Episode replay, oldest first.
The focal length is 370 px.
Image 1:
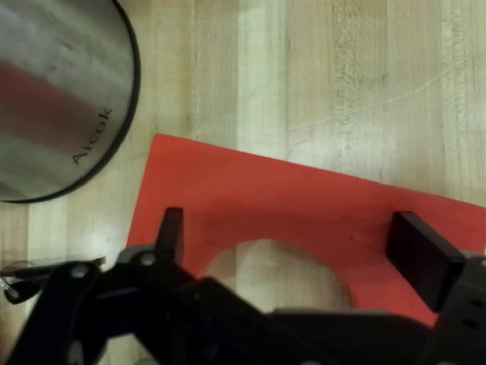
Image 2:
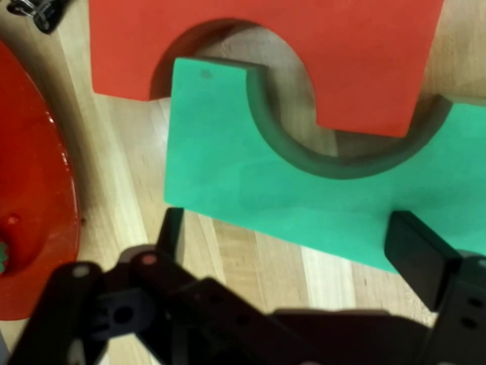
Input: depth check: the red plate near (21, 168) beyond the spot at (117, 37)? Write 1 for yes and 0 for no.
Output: 1
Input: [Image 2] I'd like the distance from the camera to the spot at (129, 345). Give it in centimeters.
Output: 29.6
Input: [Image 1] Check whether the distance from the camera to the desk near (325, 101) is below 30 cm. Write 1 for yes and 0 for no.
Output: 1
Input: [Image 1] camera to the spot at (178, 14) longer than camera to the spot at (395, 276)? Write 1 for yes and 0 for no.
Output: 1
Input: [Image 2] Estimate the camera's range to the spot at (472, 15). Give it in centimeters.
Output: 16.2
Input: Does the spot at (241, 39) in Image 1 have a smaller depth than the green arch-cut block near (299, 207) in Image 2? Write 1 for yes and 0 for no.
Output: 0
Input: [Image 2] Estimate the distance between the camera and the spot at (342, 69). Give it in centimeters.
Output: 14.9
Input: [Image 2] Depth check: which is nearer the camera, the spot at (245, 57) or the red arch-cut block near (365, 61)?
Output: red arch-cut block near (365, 61)
